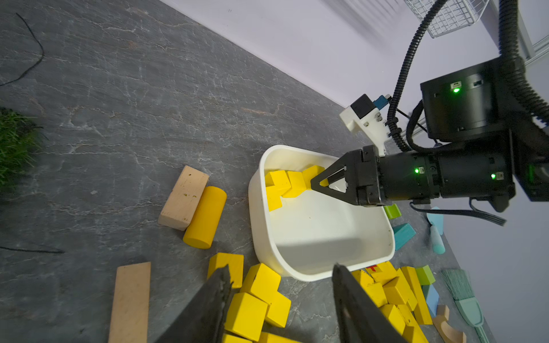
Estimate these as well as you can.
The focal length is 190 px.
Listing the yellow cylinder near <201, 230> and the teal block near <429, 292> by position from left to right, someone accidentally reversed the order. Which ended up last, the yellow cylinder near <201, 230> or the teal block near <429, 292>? The yellow cylinder.
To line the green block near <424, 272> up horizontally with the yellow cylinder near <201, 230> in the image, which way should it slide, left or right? Left.
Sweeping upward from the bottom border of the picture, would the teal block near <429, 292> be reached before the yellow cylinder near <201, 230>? Yes.
